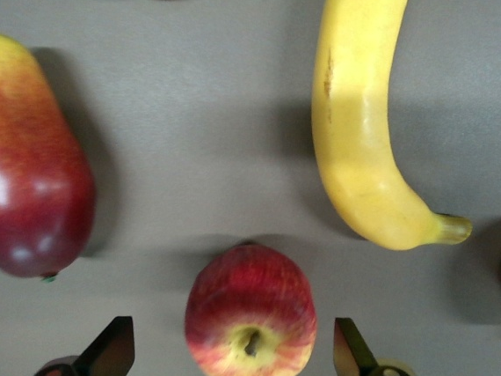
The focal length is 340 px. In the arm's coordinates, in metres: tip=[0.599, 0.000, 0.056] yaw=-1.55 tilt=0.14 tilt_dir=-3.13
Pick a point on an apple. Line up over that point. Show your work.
Apple: pixel (250, 315)
Spot straight below the gripper: (233, 336)
Error right in the picture ≈ 0.008 m
Error up in the picture ≈ 0.012 m
Picture right, in the arm's axes = (cos(yaw), sin(yaw)) = (cos(-1.55), sin(-1.55)) = (0.021, -1.000)
Picture up, in the arm's axes = (-sin(yaw), cos(yaw)) = (1.000, 0.021)
Move = error right · picture right + error up · picture up = 0.008 · (0.021, -1.000) + 0.012 · (1.000, 0.021) = (0.012, -0.008) m
Target = tip + move = (0.599, 0.000) + (0.012, -0.008) = (0.611, -0.008) m
Length of the move = √(0.012² + (-0.008)²) = 0.014 m
Lined up already (within 0.02 m)? 0.014 < 0.02, so yes
